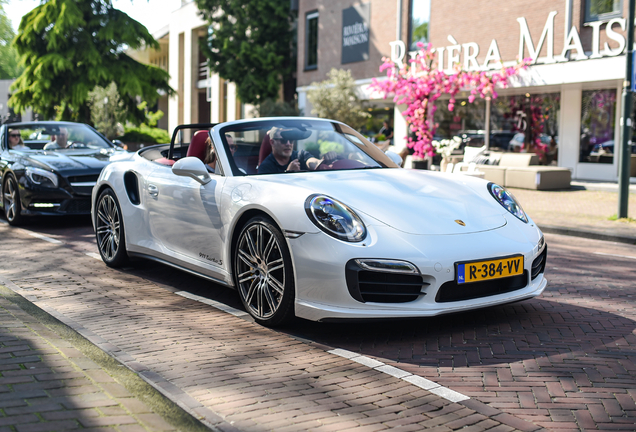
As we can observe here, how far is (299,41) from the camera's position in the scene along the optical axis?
30141mm

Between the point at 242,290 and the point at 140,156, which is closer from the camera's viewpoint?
the point at 242,290

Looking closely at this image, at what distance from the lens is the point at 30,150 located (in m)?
10.4

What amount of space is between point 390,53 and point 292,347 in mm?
22307

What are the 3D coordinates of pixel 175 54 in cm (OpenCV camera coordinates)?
(-924, -1047, 4459)

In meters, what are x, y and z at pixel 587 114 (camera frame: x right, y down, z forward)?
(7.78, -2.93, 19.86)

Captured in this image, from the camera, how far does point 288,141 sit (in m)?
5.25

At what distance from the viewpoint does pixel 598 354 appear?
3918 millimetres

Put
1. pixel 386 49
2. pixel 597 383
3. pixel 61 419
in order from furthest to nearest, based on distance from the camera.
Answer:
pixel 386 49, pixel 597 383, pixel 61 419

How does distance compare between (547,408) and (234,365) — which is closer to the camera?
(547,408)

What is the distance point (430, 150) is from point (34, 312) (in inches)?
643

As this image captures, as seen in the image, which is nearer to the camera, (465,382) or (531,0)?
(465,382)

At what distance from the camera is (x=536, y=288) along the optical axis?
4.46 metres

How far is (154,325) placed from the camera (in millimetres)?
4648

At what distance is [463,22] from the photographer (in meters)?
22.1

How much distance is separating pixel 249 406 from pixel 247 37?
30153 mm

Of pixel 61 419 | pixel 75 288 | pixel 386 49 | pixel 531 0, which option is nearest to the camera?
pixel 61 419

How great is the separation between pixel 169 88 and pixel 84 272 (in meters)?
22.7

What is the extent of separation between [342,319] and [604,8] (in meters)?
17.2

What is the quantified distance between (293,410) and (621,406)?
1487mm

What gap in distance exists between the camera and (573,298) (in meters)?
5.39

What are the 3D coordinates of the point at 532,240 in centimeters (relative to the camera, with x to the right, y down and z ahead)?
(139, 16, 447)

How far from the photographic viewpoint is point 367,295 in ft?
13.1
